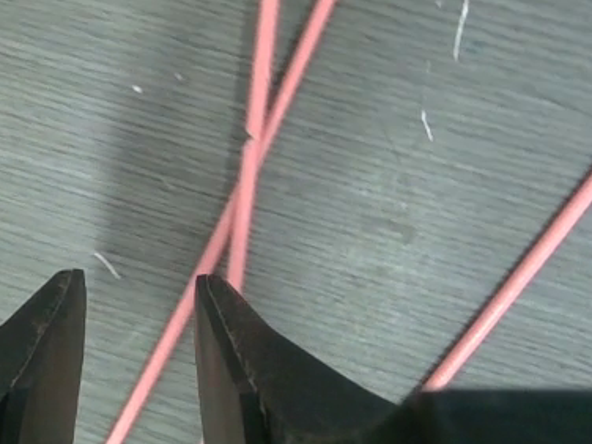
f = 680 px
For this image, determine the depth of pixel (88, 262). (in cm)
18.9

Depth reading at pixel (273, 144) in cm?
18.7

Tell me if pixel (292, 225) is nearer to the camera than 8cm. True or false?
false

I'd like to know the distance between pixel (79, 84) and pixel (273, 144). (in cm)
5.5

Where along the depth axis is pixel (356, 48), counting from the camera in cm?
18.4

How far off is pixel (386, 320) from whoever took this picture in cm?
20.1

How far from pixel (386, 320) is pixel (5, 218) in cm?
11.2

